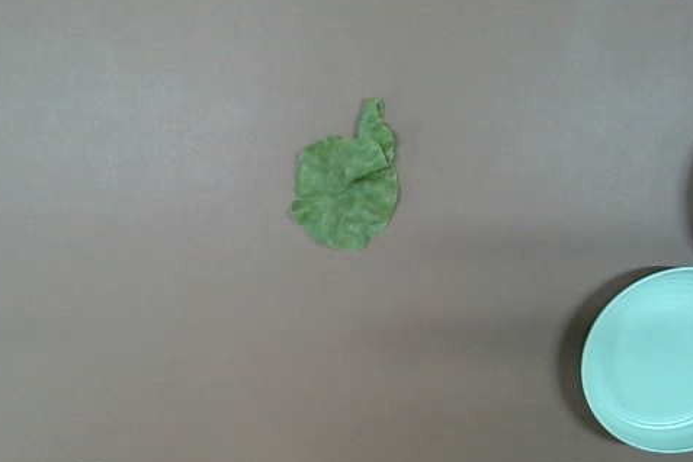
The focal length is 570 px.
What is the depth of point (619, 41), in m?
0.536
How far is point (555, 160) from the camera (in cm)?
55.9
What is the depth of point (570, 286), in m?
0.583
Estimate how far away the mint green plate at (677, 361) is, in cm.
60.7
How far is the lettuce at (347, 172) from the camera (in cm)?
57.0
